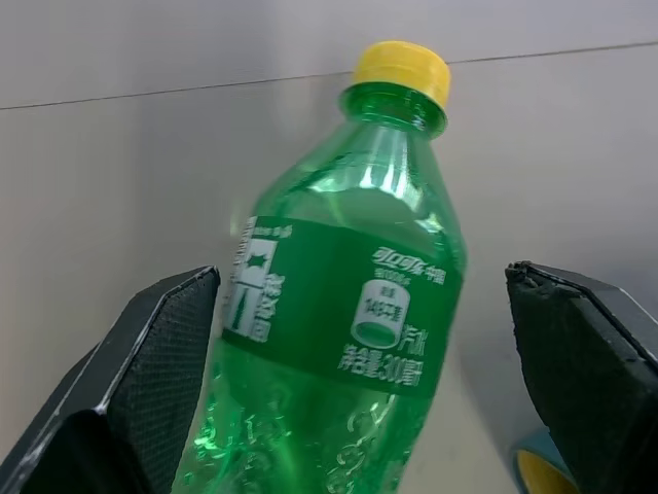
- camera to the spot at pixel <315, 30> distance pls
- ~6.2 inches
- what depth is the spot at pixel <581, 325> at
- ~2.7 inches
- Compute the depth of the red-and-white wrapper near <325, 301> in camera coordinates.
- red-and-white wrapper not found
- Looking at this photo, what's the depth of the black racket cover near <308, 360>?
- black racket cover not visible
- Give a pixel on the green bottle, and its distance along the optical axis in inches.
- <340, 319>, 3.4 inches
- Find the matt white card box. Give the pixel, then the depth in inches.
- not found
